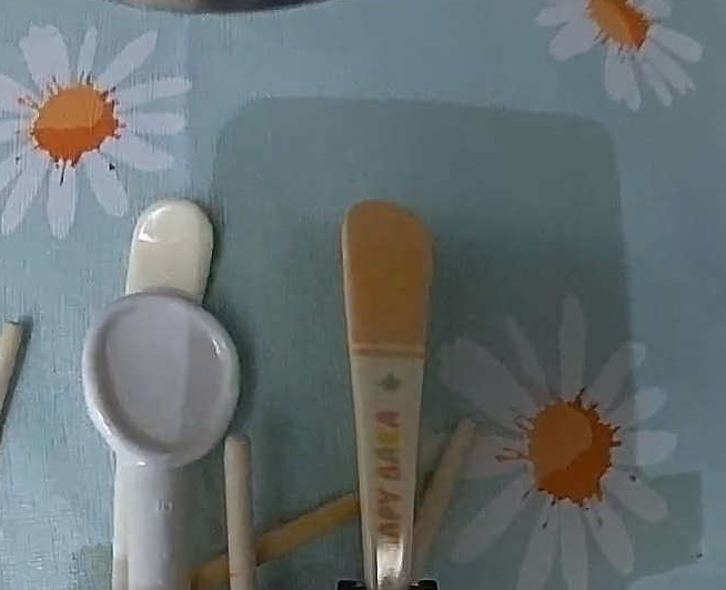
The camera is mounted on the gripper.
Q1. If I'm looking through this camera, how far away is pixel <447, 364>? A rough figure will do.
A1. 14 cm

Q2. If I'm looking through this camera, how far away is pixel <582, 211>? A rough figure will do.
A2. 16 cm

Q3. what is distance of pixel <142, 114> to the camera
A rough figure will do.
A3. 14 cm

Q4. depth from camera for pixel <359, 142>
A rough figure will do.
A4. 15 cm

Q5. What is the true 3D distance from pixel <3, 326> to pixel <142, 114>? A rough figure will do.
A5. 5 cm

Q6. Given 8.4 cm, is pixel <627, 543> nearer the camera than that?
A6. no

